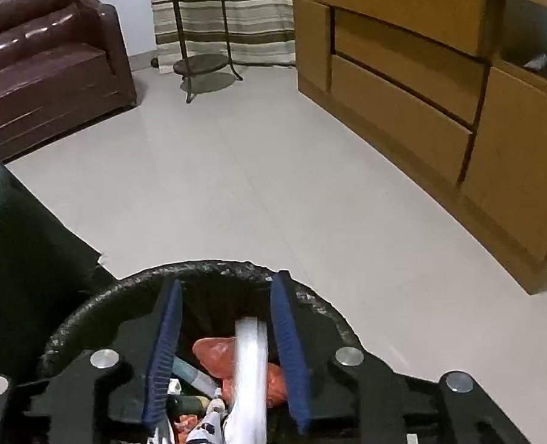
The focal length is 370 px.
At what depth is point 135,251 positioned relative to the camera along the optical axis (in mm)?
985

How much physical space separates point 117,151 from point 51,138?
1.466 ft

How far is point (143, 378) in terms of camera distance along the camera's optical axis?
0.070 m

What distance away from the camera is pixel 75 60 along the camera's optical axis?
4.556 ft

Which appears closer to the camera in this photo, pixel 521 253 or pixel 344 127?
pixel 521 253

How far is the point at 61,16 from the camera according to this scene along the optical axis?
1.523 m

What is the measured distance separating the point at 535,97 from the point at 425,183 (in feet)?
1.679

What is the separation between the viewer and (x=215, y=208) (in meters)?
1.104

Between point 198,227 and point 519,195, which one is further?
point 198,227

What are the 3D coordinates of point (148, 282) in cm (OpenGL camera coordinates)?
(-10.2, -5.1, -29.1)

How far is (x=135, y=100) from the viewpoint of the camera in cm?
163.8

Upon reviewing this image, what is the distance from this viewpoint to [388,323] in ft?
2.569

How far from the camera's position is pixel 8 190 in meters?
0.235

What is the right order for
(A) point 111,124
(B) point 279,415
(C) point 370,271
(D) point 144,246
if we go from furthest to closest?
(A) point 111,124, (D) point 144,246, (C) point 370,271, (B) point 279,415

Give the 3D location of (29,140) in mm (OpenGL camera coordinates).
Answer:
(-1094, 359, -1389)

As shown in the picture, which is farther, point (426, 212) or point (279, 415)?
point (426, 212)

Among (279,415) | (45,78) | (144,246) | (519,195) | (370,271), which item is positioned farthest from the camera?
(45,78)

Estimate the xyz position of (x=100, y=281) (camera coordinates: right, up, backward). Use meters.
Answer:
(-0.162, -0.059, -0.322)

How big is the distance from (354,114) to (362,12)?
41.1cm

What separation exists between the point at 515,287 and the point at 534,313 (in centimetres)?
9.1

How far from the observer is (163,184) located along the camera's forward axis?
47.39 inches

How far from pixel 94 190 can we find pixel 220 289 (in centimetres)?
108.0

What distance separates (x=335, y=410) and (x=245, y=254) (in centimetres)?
90.2
